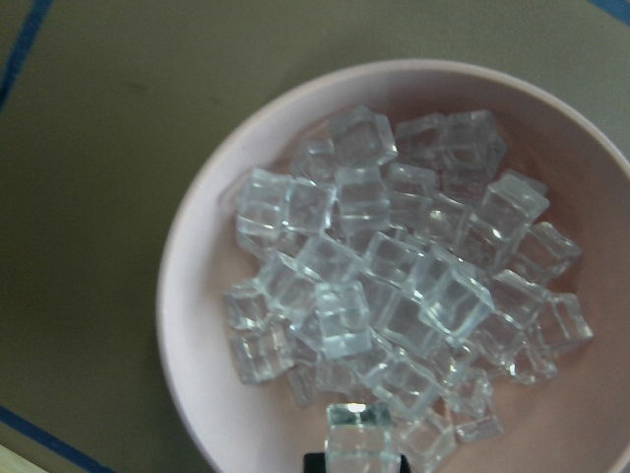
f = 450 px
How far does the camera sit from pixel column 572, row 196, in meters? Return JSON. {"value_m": 0.203}
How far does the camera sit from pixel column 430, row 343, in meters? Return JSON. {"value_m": 0.212}
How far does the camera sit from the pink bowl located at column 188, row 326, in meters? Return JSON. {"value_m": 0.200}
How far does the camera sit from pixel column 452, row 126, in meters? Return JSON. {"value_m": 0.202}
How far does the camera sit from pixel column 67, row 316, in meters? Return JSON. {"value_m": 0.291}
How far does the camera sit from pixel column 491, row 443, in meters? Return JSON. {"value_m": 0.230}
